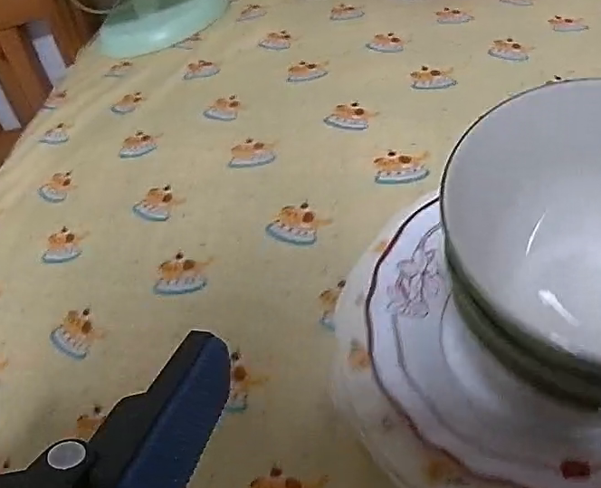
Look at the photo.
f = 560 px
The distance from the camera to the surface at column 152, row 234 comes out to 388 mm.
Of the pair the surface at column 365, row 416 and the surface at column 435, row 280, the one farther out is the surface at column 435, row 280.
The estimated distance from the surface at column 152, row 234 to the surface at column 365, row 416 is 223 mm.
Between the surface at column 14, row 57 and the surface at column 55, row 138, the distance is 420 mm.
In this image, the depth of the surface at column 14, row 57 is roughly 792 mm.
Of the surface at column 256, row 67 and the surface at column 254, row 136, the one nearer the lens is the surface at column 254, row 136.
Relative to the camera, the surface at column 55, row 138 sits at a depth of 503 mm.
